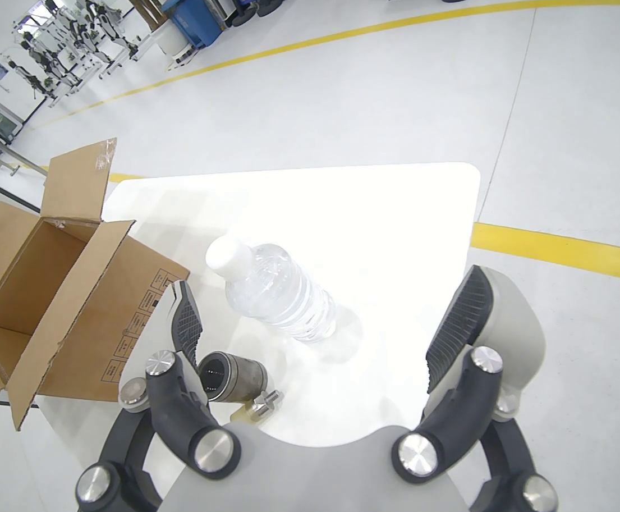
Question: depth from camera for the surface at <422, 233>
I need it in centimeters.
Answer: 33.0

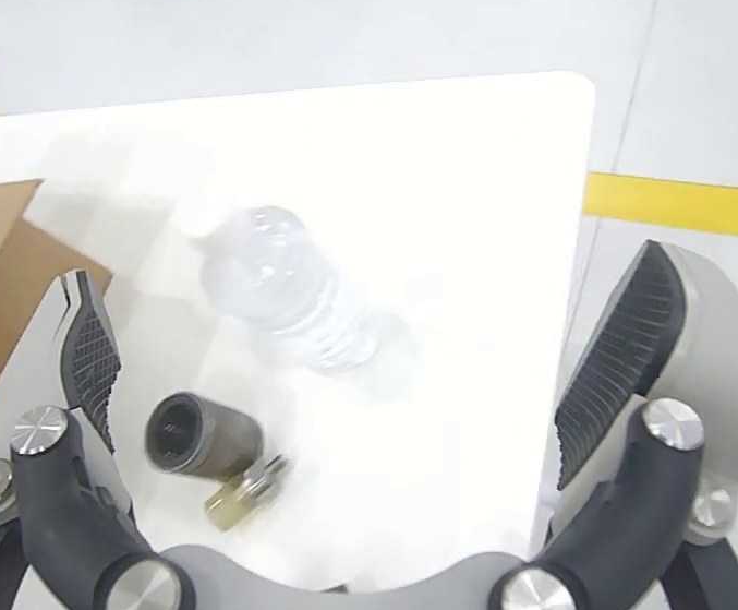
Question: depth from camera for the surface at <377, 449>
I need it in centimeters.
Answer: 36.8

